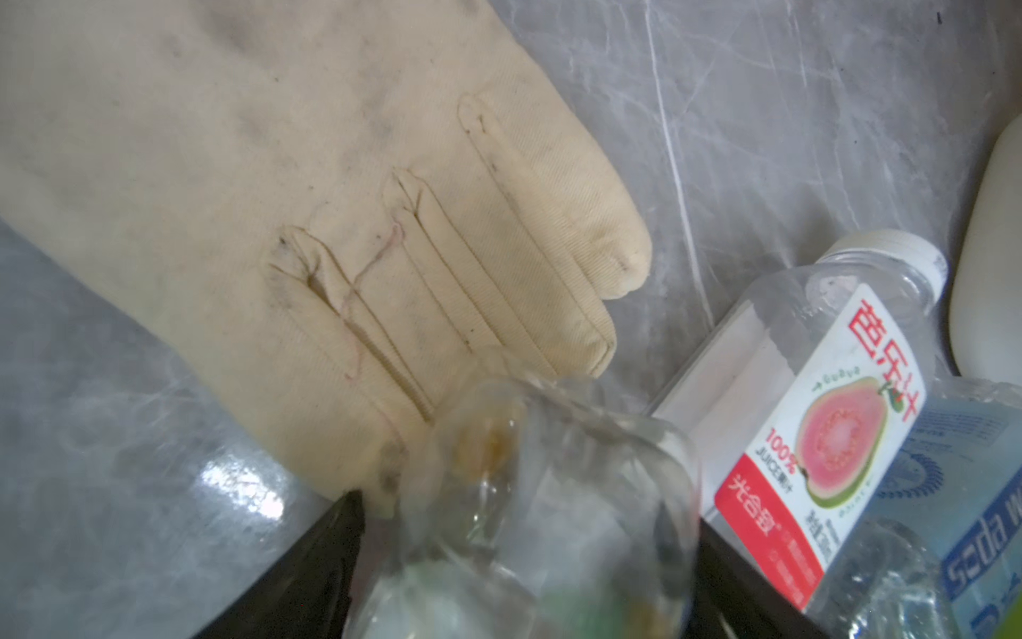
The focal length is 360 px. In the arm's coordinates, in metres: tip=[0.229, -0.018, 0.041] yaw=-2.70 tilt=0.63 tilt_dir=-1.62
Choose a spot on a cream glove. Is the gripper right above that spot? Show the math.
Cream glove: pixel (331, 221)
Where the gripper would land: (481, 478)
Error right in the image ≈ -0.047 m
Error up in the image ≈ 0.075 m
Image right, in the arm's axes = (cos(yaw), sin(yaw)) = (cos(-2.70), sin(-2.70)) = (-0.904, -0.427)
Image up, in the arm's axes = (-sin(yaw), cos(yaw)) = (0.427, -0.904)
Move = error right · image right + error up · image up = -0.047 · (-0.904, -0.427) + 0.075 · (0.427, -0.904) = (0.075, -0.048) m
Target = tip + move = (0.229, -0.018) + (0.075, -0.048) = (0.304, -0.066) m
Length of the move = √(0.075² + (-0.048)²) = 0.089 m
Lined up (within 0.02 m)? 0.089 ≥ 0.02, so no
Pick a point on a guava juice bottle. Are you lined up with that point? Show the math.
Guava juice bottle: pixel (819, 443)
Where the gripper would land: (481, 478)
Error right in the image ≈ 0.096 m
Error up in the image ≈ 0.013 m
Image right, in the arm's axes = (cos(yaw), sin(yaw)) = (cos(-2.70), sin(-2.70)) = (-0.904, -0.427)
Image up, in the arm's axes = (-sin(yaw), cos(yaw)) = (0.427, -0.904)
Move = error right · image right + error up · image up = 0.096 · (-0.904, -0.427) + 0.013 · (0.427, -0.904) = (-0.081, -0.053) m
Target = tip + move = (0.229, -0.018) + (-0.081, -0.053) = (0.148, -0.071) m
Length of the move = √((-0.081)² + (-0.053)²) = 0.097 m
Lined up (within 0.02 m)? 0.097 ≥ 0.02, so no
